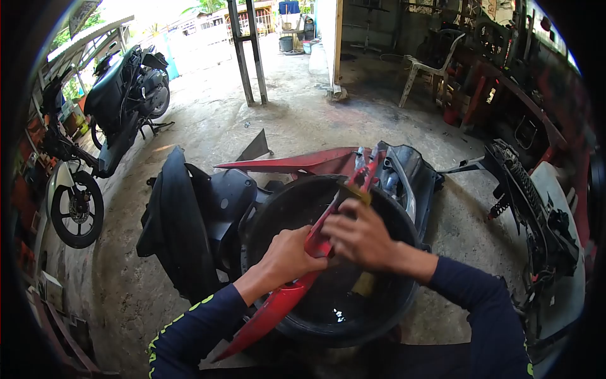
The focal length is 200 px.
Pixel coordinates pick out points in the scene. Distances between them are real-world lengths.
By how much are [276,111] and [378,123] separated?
71.3cm

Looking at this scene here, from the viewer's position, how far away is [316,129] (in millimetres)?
1165

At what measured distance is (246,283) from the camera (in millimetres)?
266

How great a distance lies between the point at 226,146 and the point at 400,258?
110.2 centimetres

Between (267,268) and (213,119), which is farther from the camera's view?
(213,119)

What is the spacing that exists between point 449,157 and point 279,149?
1.11 metres

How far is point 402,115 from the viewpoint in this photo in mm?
1301

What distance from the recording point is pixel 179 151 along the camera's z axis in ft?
1.46

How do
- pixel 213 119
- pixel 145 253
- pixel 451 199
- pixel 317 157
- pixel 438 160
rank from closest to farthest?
1. pixel 145 253
2. pixel 317 157
3. pixel 451 199
4. pixel 438 160
5. pixel 213 119

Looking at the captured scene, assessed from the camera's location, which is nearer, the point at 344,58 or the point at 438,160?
the point at 438,160

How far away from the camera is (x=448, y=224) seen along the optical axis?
75.6 centimetres

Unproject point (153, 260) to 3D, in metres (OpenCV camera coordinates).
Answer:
(-0.699, 0.293, 0.646)

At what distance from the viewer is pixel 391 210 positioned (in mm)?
536

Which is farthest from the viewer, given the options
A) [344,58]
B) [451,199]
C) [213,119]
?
[344,58]

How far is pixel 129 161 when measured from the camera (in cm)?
111.6

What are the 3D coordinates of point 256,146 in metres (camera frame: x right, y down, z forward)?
(-0.227, -0.222, 0.844)

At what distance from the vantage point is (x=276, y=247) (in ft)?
1.01

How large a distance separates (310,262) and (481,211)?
3.675 feet

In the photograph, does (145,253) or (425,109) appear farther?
(425,109)

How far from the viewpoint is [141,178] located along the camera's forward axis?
3.226ft

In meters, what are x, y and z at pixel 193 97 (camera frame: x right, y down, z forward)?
(-1.275, -1.113, 1.716)

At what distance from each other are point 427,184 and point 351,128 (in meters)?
0.62

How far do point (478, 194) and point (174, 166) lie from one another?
1480mm
